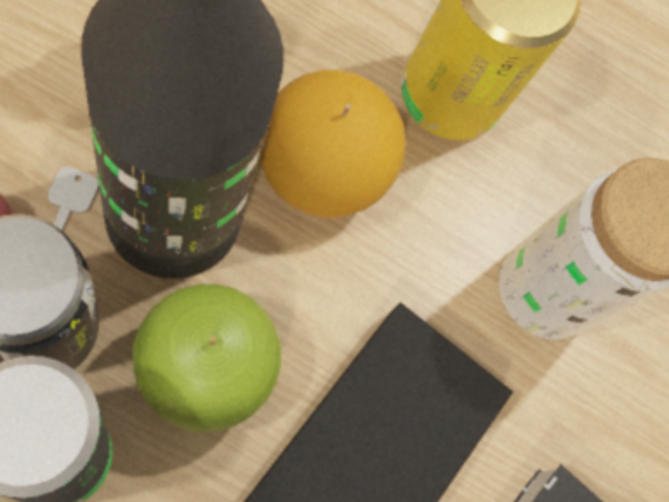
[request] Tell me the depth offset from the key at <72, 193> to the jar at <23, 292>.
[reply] -11.8 centimeters
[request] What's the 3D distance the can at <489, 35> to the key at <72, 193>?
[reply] 23.9 centimeters
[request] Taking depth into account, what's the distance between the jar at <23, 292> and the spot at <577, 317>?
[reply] 27.6 centimeters
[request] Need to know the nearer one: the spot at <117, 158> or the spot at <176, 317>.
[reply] the spot at <117, 158>
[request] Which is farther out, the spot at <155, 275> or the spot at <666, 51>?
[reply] the spot at <666, 51>
